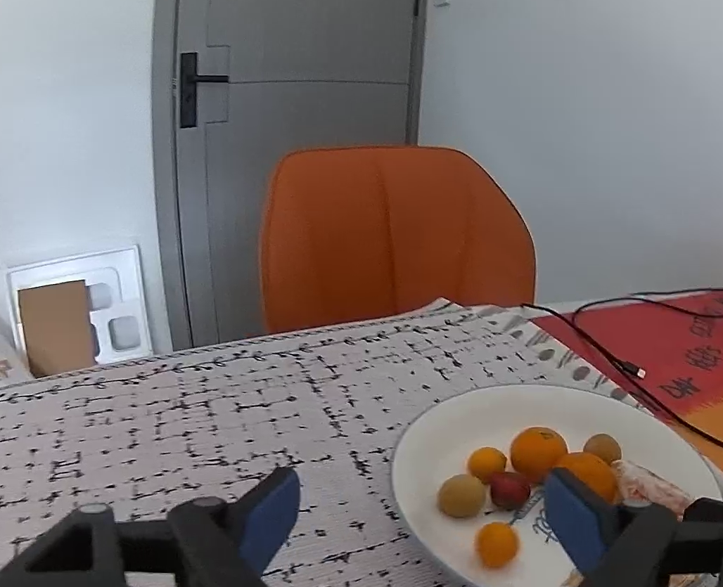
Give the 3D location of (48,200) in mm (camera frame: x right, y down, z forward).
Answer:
(-979, -311, 1404)

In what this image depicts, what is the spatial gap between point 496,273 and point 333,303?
285 mm

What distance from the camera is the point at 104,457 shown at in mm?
337

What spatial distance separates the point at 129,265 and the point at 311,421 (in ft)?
4.506

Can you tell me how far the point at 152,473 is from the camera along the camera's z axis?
12.65 inches

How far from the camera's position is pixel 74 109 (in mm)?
1347

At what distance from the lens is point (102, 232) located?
4.940 ft

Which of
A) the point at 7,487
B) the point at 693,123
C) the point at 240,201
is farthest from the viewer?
the point at 240,201

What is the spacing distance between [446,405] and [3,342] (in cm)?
154.5

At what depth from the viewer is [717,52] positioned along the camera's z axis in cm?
70.0

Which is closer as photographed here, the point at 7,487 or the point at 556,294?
the point at 7,487

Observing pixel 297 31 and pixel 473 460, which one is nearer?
pixel 473 460

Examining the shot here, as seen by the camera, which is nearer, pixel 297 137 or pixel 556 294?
pixel 556 294

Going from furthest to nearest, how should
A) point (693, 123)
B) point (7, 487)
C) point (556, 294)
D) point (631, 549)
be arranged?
point (556, 294)
point (693, 123)
point (7, 487)
point (631, 549)

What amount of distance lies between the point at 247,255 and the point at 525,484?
150.8 cm

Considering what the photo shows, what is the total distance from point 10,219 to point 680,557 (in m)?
1.769

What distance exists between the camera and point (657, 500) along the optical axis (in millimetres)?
234

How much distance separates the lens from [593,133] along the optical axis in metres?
1.033

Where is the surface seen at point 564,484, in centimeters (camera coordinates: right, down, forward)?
(5.1, 4.8, 11.8)

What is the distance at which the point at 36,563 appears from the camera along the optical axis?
0.070 meters

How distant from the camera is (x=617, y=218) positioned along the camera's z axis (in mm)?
1005

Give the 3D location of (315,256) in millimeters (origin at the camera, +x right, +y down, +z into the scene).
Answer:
(-65, -52, 740)

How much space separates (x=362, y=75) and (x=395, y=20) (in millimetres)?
234
